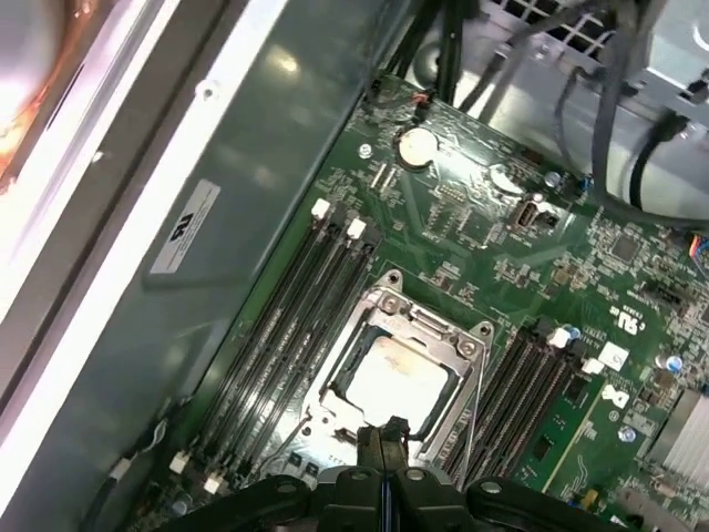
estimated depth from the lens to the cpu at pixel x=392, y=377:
227mm.
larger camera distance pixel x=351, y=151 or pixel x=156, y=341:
Pixel x=351, y=151.
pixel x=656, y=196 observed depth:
246mm.
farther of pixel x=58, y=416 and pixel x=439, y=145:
Pixel x=439, y=145.
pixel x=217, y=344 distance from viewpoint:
236mm.
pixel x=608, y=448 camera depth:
232mm.
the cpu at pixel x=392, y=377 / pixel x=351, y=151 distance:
122mm.
